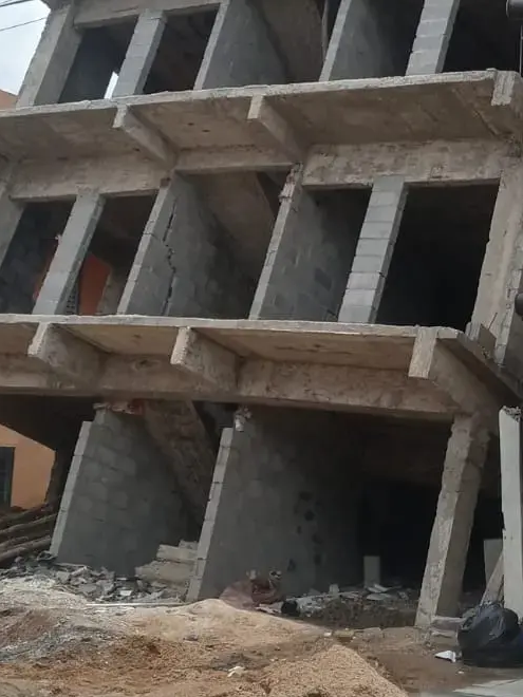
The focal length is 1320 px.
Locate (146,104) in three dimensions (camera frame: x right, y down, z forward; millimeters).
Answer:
(-1703, -3605, 19269)

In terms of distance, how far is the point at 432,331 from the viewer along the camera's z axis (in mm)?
15495

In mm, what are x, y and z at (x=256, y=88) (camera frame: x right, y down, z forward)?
(-77, -3638, 18218)

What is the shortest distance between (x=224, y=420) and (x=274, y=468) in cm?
151

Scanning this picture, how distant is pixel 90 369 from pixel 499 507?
6.47m

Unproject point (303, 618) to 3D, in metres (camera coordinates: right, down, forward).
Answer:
(0.54, 3.37, 17.09)

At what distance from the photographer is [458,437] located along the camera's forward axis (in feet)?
54.7

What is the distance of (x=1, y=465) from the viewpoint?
25.4m

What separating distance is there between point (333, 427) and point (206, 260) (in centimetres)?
347

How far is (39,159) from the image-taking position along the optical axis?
73.8 ft

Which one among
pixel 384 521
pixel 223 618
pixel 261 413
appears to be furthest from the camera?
pixel 384 521

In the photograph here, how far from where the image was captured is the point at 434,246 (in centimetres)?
2286

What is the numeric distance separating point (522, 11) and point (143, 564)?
431 inches

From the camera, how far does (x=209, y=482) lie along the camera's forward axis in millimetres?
20976

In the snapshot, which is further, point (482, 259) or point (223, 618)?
point (482, 259)

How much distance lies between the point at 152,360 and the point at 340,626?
510 cm

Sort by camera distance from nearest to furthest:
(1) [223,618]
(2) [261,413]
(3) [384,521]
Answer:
(1) [223,618], (2) [261,413], (3) [384,521]

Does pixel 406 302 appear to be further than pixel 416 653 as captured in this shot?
Yes

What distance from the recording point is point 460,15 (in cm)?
2219

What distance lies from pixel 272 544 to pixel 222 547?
1152mm

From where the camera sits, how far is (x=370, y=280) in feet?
57.4

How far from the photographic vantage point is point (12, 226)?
22678 mm

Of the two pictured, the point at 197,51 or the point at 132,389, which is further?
the point at 197,51
